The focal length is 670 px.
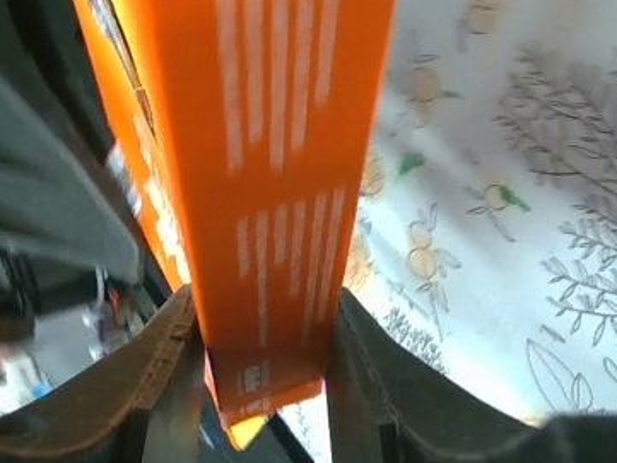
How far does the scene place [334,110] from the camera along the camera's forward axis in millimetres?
72

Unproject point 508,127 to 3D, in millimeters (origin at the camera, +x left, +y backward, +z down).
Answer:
(-57, -193, -30)

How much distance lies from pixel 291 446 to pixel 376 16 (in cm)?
31.6

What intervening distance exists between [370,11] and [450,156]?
15.5 centimetres

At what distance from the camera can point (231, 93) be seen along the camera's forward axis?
0.064 m

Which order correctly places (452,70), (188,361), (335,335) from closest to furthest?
(188,361) → (335,335) → (452,70)

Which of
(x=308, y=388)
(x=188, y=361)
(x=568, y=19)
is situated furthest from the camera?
(x=568, y=19)

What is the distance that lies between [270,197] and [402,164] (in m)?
0.155

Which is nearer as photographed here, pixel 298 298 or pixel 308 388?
pixel 298 298

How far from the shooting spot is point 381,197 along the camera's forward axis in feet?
0.799

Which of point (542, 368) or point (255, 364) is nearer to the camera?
point (255, 364)

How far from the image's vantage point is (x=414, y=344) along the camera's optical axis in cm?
24.8

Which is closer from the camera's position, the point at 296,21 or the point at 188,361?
the point at 296,21

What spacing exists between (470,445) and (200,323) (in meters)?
0.077

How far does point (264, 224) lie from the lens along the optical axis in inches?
3.40

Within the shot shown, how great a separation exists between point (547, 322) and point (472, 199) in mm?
42

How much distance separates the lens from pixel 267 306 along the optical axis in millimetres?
107

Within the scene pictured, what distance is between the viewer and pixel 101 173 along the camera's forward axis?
20.0 centimetres

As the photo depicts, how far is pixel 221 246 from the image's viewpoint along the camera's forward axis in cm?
8.8

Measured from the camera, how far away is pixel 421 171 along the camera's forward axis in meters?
0.225

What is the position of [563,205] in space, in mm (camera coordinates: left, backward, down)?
(-69, -185, -7)

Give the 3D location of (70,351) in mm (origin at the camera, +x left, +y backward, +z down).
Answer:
(249, -694, 125)

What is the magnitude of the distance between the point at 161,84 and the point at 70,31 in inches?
6.73
